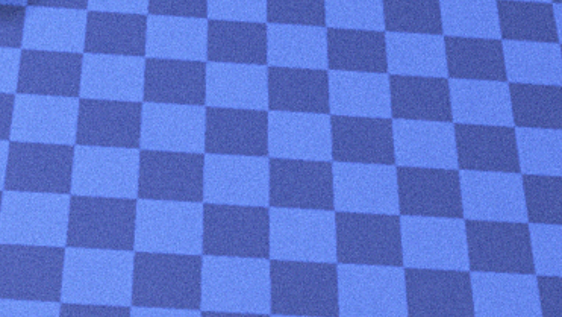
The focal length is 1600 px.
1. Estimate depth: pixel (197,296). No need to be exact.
69 centimetres
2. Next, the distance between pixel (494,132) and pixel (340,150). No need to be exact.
8 centimetres
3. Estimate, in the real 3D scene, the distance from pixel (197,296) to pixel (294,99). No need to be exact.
13 centimetres
